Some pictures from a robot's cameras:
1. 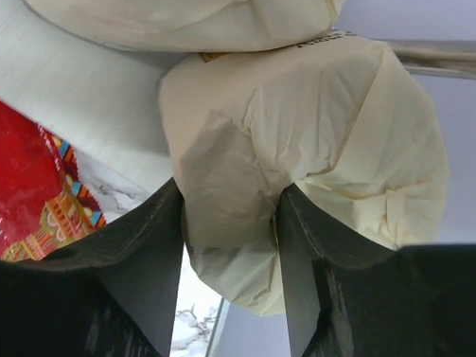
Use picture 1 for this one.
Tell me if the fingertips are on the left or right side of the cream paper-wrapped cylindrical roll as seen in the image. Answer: Left
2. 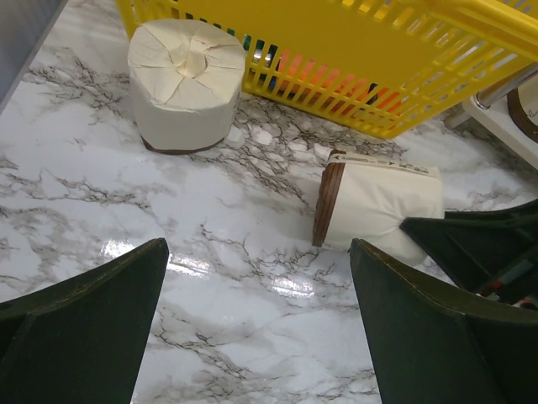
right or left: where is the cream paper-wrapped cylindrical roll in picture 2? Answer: Left
